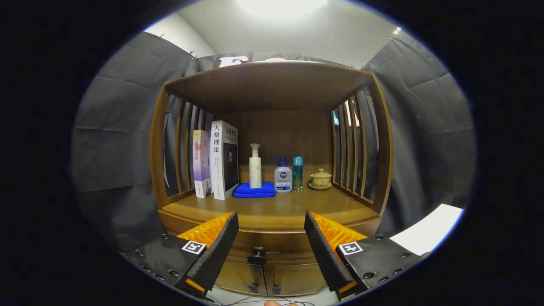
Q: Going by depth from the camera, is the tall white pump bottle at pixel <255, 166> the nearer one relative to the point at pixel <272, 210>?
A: No.
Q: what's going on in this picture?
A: a two-jawed gripper is facing a wooden cabinet with a few everyday items on its shelf.
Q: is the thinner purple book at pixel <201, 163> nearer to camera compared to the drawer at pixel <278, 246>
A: No.
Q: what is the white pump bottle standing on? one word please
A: cloth
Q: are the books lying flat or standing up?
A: standing upright
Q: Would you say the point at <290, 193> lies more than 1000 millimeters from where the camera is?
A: No.
